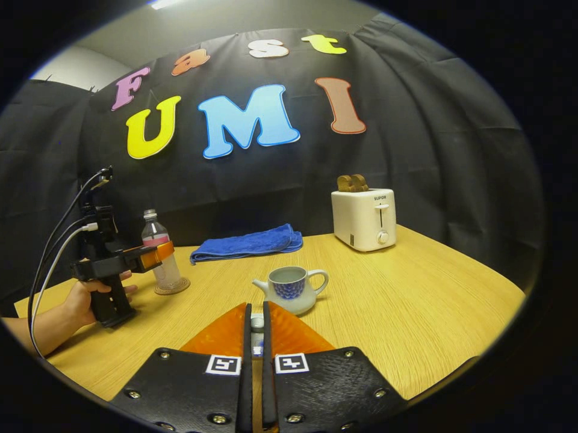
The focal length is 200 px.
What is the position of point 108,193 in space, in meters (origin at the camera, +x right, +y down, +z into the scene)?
(-0.839, -0.136, 0.607)

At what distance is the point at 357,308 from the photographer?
0.251 m

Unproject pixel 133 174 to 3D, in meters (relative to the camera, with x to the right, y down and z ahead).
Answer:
(-0.650, -0.217, 0.609)

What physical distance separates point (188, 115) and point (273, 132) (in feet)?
1.162

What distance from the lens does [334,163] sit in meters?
0.653

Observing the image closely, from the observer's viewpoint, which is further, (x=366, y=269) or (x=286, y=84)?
(x=286, y=84)

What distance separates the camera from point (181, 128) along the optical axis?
23.51 inches

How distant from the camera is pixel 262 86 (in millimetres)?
592

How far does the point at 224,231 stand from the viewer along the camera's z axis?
2.243ft

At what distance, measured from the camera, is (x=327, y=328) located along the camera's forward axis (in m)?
0.218

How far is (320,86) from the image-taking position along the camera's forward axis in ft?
1.972

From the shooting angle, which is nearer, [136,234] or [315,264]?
[315,264]

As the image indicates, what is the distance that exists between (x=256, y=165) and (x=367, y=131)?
1.503 ft

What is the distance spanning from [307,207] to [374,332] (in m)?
0.528

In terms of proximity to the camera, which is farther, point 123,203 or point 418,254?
point 123,203

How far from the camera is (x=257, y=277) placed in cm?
39.4

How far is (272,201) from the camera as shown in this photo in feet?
2.187

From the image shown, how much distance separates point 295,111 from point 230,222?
1.738ft

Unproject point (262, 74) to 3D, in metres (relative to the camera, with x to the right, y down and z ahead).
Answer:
(-0.072, -0.656, 0.582)

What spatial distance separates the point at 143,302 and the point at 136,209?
57.0cm

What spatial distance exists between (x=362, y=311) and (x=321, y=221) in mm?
464
